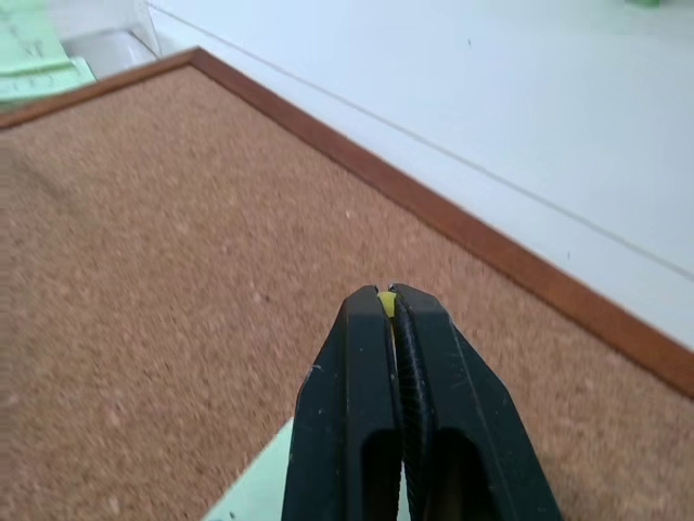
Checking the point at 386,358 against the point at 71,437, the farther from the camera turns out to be the point at 71,437.
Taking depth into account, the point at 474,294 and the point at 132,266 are 13.8 cm apart.
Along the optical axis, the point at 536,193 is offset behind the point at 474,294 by 5.4 cm.
